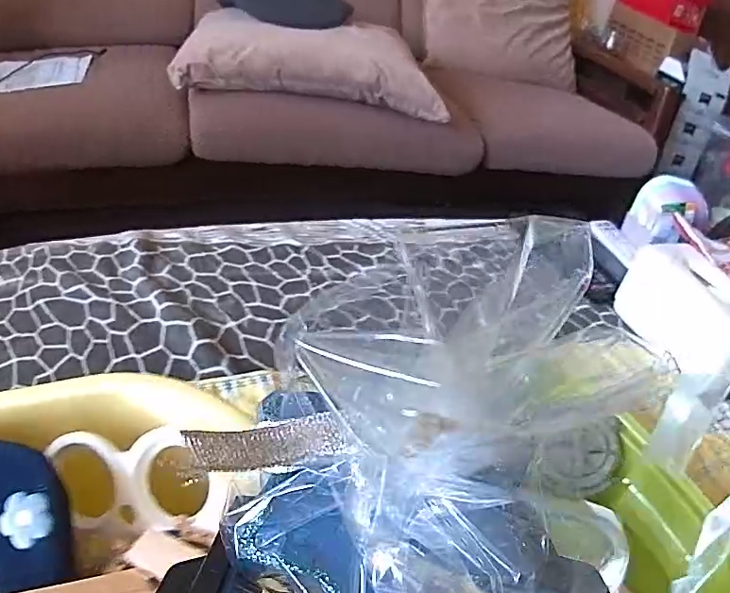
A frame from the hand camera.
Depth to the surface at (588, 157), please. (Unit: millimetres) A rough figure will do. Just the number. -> 1397
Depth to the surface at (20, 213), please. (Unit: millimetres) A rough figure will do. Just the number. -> 985
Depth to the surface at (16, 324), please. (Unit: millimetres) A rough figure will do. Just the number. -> 454
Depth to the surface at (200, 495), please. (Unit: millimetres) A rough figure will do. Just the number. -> 218
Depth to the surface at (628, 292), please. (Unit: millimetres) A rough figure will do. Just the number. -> 632
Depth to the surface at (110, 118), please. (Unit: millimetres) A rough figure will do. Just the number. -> 953
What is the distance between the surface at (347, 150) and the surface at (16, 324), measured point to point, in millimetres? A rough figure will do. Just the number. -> 771
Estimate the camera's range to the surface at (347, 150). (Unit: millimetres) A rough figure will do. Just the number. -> 1108
